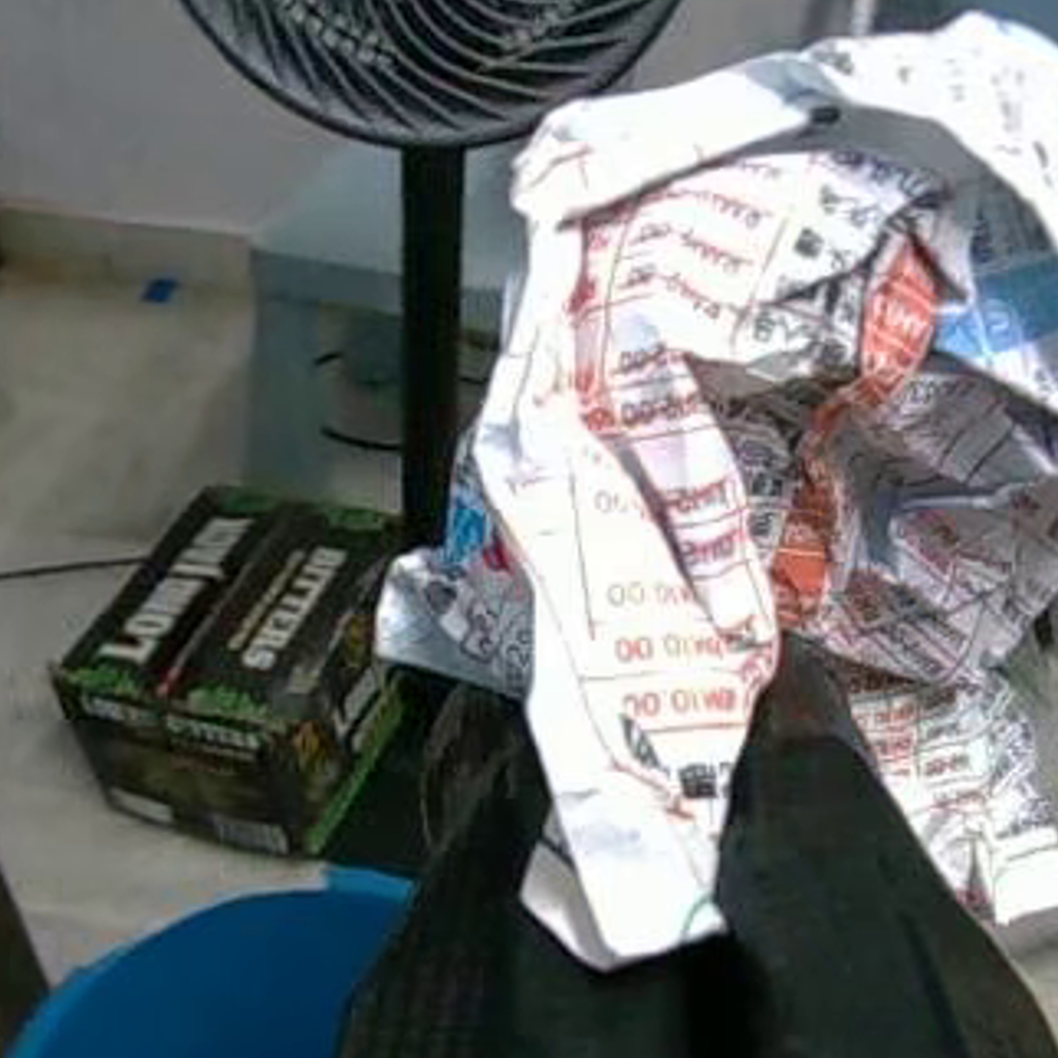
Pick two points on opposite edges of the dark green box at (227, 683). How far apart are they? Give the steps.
Actual size ≈ 26.1 cm
Edges: (202, 831), (260, 494)
Apparent size = √((260 − 202)² + (831 − 494)²) = 342 px
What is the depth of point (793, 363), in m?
0.085
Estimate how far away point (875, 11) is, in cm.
116.1
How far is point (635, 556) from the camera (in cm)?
7.3
